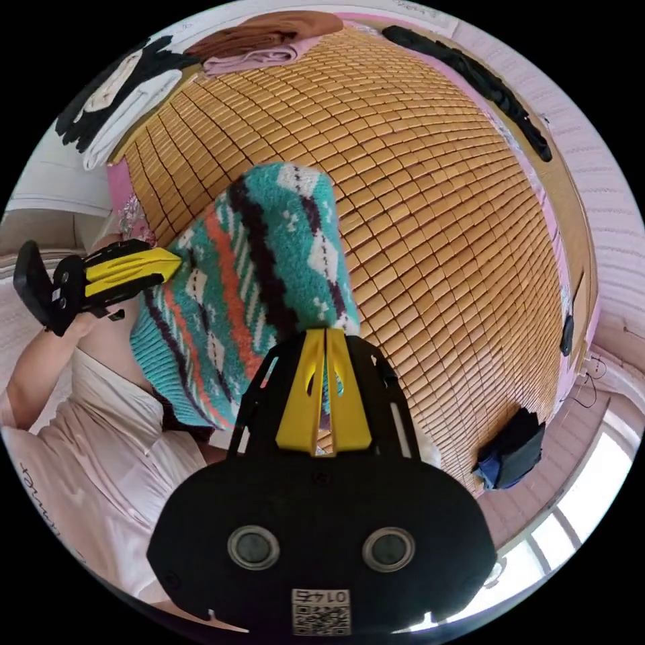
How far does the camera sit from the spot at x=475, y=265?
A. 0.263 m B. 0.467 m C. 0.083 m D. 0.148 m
A
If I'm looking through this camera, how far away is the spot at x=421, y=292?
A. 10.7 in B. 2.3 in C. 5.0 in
A
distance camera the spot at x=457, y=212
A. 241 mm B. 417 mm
A
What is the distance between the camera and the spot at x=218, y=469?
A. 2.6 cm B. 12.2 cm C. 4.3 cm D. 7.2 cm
C
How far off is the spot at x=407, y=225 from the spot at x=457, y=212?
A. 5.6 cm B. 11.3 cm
B
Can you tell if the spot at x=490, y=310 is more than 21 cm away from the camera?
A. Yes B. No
A
